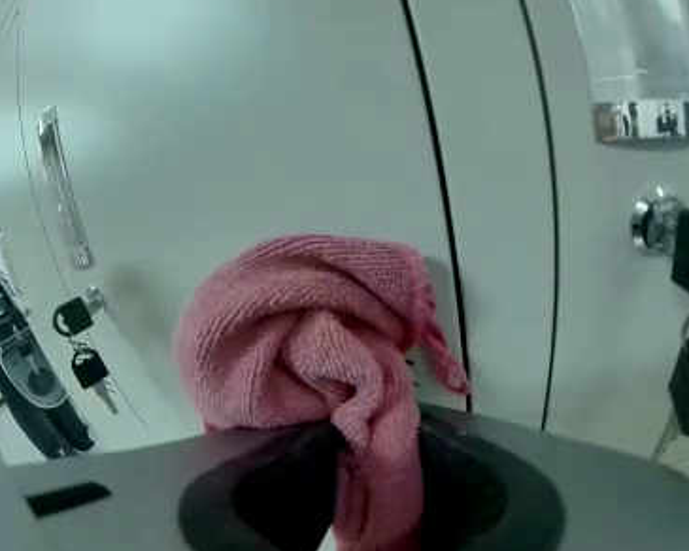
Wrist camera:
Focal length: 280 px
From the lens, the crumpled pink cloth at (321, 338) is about 3.6 in away.
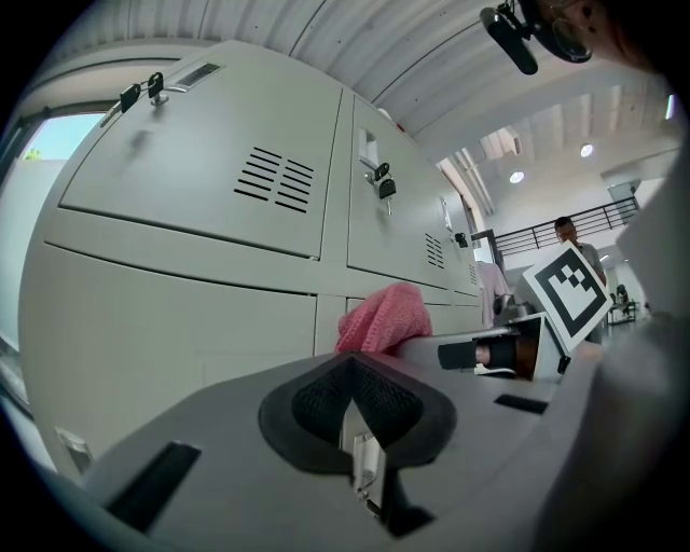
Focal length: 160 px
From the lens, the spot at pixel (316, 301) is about 5.4 in away.
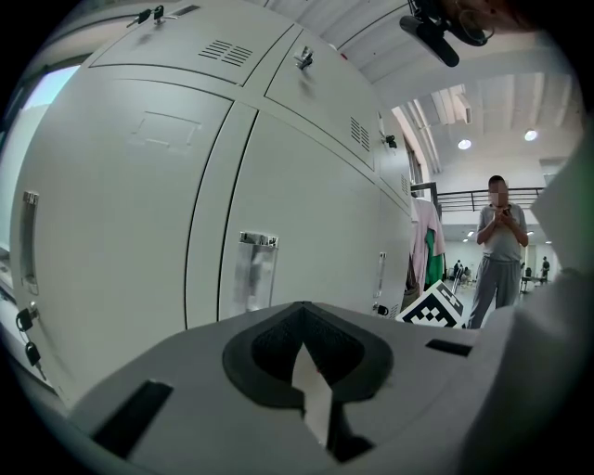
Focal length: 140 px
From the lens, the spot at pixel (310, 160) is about 7.0 in away.
